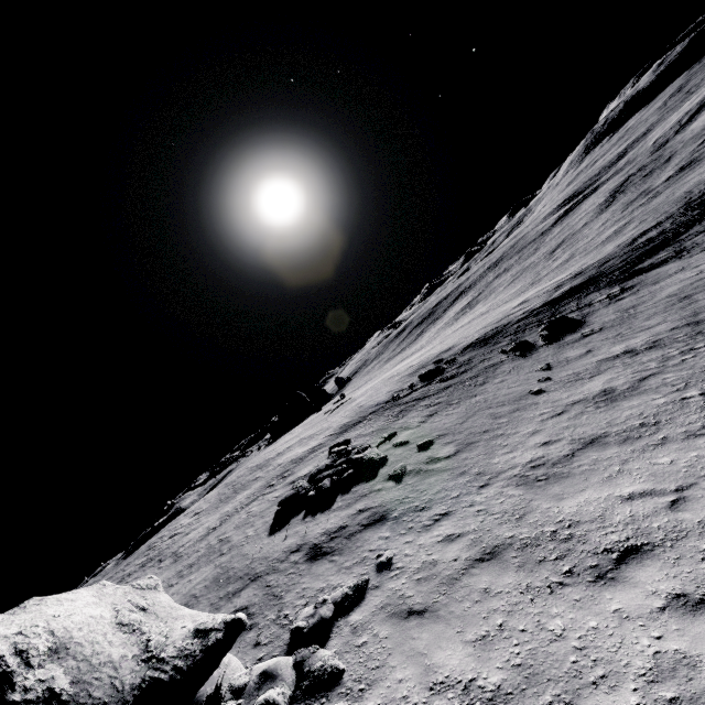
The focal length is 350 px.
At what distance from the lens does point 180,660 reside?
229 inches

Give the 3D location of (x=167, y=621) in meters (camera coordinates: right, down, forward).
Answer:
(-3.65, 5.32, 6.97)

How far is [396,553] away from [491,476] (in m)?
3.37

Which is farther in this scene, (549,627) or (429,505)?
(429,505)

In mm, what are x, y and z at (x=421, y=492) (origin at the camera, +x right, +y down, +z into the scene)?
(2092, 4268, 10711)

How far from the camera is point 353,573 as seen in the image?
833 centimetres

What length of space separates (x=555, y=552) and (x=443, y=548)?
234cm

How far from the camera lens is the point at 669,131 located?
6328 centimetres

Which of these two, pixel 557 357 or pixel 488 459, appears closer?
pixel 488 459

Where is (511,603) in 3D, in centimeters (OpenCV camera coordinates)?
(248, 390, 548)

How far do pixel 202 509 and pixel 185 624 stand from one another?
25.4 meters

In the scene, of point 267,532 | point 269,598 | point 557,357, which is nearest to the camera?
point 269,598

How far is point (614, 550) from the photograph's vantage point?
549cm

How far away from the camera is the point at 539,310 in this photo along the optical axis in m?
27.6

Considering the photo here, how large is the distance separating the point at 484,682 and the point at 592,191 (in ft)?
305

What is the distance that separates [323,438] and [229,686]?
1940 cm

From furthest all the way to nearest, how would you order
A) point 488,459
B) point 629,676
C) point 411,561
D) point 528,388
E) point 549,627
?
point 528,388 > point 488,459 > point 411,561 > point 549,627 > point 629,676

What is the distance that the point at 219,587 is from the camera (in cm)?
1109

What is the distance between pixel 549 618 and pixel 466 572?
5.92 feet

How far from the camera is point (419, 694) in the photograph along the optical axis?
481cm

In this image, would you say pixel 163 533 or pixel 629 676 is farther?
pixel 163 533

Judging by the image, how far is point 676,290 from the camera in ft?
55.7

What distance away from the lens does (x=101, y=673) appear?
538cm
